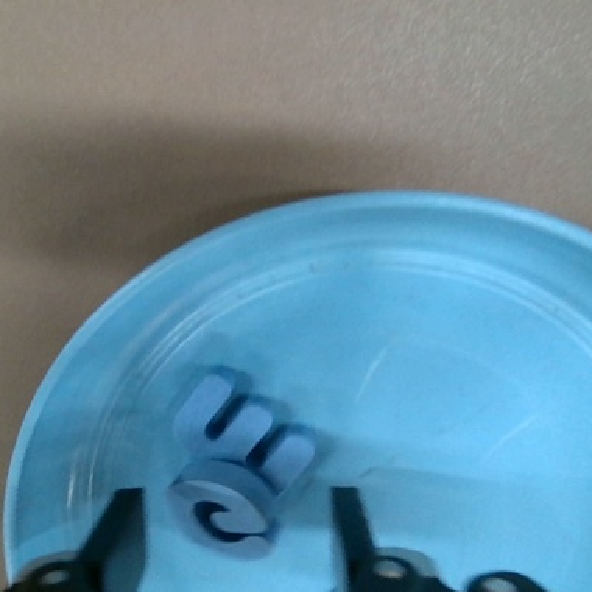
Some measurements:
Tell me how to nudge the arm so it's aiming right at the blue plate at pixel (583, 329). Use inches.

The move is 3.5 inches right and 2.1 inches up.

